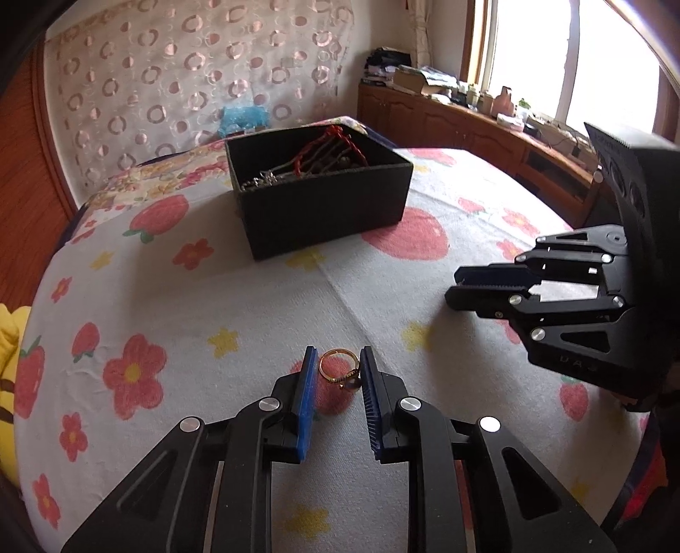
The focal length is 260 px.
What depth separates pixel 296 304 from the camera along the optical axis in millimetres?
158

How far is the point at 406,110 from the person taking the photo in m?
1.445

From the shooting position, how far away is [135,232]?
20.3 centimetres

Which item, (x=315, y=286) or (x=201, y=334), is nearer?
(x=201, y=334)

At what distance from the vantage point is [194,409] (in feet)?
0.364

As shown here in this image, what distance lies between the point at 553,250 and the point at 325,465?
18.9cm

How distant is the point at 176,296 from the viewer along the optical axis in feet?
0.513

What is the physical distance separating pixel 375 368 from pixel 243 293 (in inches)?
4.11

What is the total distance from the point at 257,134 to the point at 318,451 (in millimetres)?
262

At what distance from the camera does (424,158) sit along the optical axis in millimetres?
330

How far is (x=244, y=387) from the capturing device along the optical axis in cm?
12.2

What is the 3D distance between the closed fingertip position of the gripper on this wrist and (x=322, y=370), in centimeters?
1.1

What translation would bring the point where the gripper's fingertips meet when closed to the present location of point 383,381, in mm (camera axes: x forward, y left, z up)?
(-42, -16, 2)

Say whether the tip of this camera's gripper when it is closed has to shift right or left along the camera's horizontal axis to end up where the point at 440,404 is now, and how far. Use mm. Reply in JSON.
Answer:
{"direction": "right", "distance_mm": 53}

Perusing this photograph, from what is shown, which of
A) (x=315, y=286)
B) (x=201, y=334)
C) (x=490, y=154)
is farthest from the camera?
(x=490, y=154)

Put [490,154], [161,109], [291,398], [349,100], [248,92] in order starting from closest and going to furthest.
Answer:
[291,398], [490,154], [161,109], [248,92], [349,100]

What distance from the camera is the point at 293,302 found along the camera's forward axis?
0.521 feet

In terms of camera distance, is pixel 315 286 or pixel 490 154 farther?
pixel 490 154

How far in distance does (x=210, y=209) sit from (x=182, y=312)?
0.122m

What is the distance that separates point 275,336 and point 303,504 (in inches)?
3.60

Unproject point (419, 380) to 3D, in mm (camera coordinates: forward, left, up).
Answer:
(129, -43, -48)

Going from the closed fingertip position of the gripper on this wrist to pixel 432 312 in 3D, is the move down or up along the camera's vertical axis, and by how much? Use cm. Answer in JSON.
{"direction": "up", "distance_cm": 2.0}

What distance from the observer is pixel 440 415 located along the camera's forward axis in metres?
0.067

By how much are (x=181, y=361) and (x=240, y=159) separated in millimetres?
195

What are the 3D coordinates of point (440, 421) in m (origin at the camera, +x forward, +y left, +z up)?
(0.065, -0.029, -0.038)

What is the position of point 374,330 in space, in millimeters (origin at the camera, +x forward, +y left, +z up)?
(149, -20, -24)
